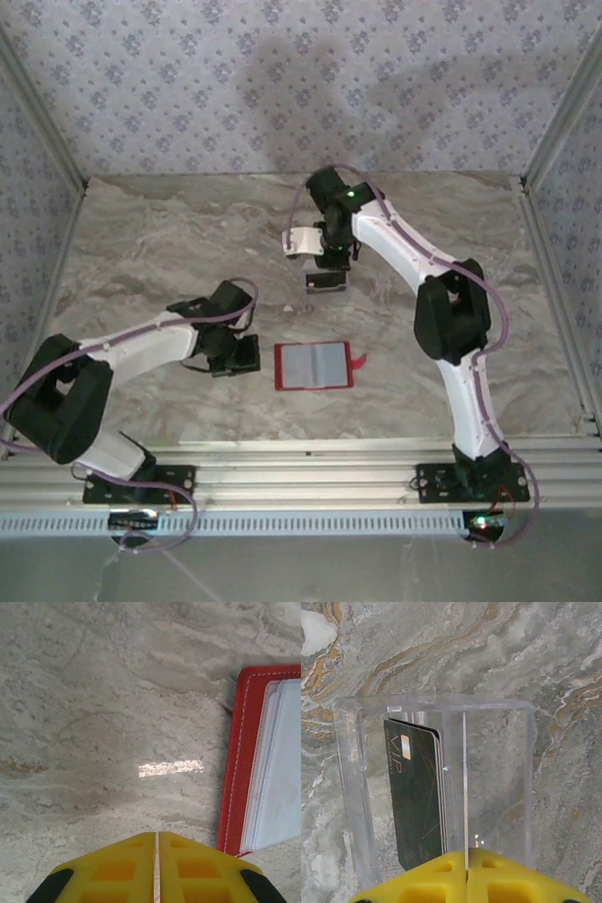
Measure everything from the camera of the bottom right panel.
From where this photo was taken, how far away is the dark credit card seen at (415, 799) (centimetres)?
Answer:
14.7 centimetres.
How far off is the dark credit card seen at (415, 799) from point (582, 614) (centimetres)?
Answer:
14.0 centimetres.
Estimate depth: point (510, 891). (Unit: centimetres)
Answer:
7.2 centimetres.
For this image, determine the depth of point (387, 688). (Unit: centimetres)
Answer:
16.5 centimetres.
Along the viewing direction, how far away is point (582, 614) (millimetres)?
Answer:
174 millimetres.
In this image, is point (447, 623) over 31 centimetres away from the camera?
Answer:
No.
